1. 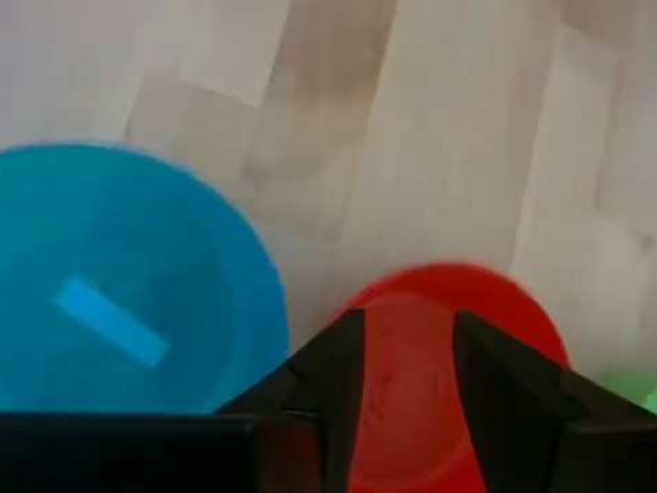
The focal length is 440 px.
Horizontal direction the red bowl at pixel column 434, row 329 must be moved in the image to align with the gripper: left.
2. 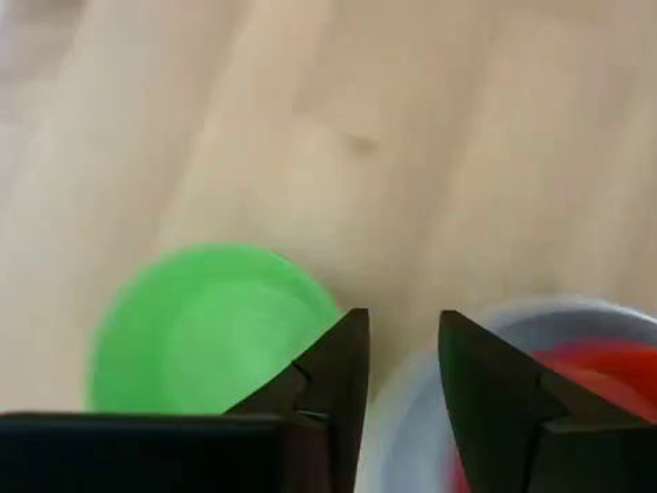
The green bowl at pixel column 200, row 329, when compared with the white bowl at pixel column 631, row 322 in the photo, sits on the left.
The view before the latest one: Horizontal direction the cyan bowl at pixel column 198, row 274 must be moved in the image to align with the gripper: right.
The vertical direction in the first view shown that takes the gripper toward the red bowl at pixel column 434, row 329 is down.
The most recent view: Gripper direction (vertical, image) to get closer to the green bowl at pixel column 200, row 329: down.
